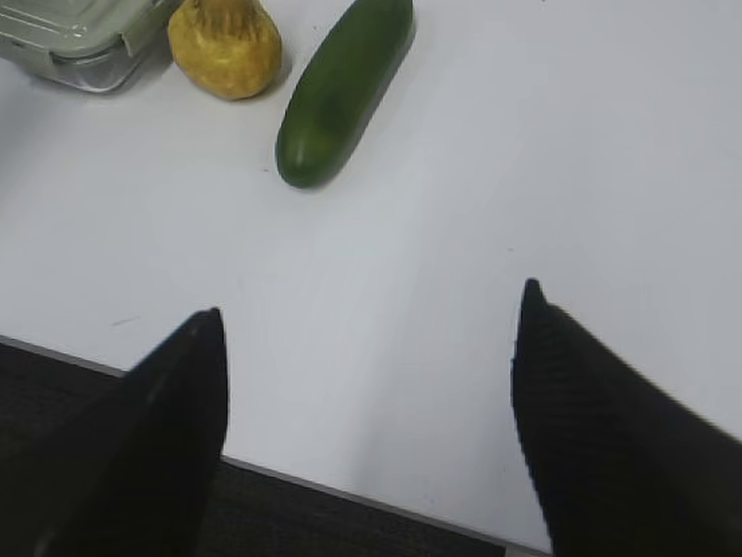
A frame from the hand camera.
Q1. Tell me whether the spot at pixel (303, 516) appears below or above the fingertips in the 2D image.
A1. below

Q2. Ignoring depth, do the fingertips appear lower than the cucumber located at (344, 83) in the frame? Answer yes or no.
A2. yes

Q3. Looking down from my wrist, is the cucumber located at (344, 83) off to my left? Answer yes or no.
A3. yes

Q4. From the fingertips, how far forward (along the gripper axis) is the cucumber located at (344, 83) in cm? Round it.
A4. 31

